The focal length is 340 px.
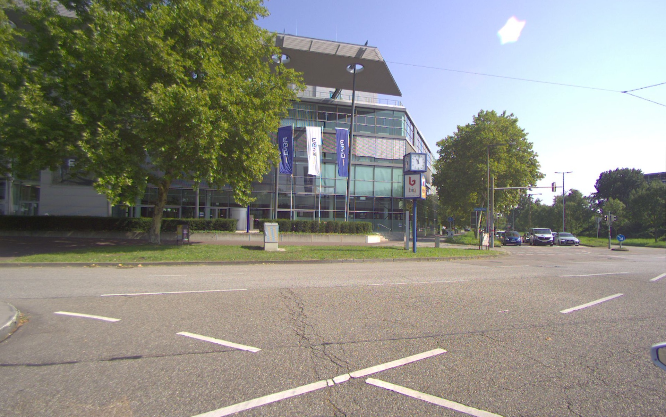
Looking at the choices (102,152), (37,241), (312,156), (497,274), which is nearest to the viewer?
(497,274)

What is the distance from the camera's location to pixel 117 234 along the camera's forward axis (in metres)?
25.9

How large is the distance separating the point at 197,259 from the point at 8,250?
9434 millimetres

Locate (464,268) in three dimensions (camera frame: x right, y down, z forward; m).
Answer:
(4.45, 1.89, 11.81)

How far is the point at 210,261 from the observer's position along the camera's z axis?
13527 mm

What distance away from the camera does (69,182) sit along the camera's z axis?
3529cm

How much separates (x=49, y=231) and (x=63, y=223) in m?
0.99

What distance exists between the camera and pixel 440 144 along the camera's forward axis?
4311cm

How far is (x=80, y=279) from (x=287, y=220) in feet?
70.0

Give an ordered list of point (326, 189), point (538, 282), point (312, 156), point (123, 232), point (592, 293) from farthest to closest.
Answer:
point (326, 189) → point (312, 156) → point (123, 232) → point (538, 282) → point (592, 293)

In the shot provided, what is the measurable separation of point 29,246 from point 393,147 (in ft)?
125

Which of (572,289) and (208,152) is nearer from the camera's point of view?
(572,289)

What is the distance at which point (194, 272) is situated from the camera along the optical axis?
10.6 m

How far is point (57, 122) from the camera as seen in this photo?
1496 cm

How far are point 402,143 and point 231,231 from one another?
2708 centimetres

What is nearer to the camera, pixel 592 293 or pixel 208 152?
pixel 592 293

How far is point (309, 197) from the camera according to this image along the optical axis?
43076 millimetres

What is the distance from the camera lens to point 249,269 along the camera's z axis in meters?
11.4

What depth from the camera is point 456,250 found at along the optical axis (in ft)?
65.3

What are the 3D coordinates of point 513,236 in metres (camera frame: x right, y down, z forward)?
(19.67, 2.69, 37.69)

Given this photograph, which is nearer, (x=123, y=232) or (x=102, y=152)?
(x=102, y=152)

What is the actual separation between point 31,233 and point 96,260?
54.7 feet

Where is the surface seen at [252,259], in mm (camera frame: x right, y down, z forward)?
(-3410, 1919, 13987)
